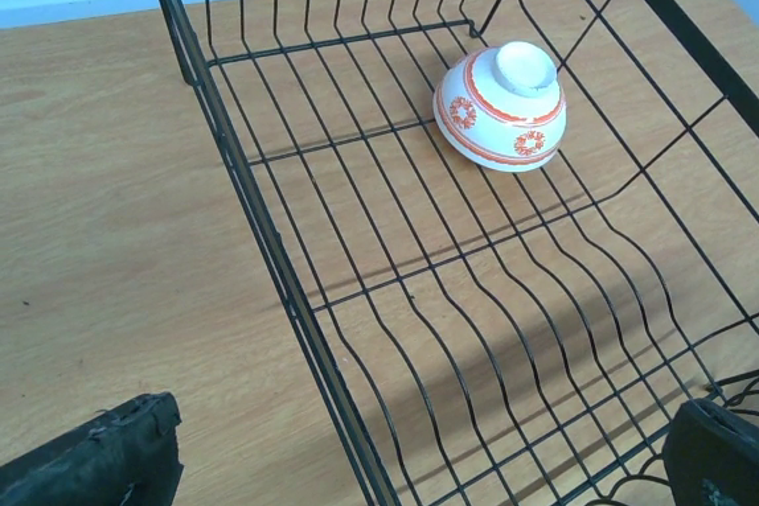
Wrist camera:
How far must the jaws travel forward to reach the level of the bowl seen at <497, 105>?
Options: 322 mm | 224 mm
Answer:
322 mm
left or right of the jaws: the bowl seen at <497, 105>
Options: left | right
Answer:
right
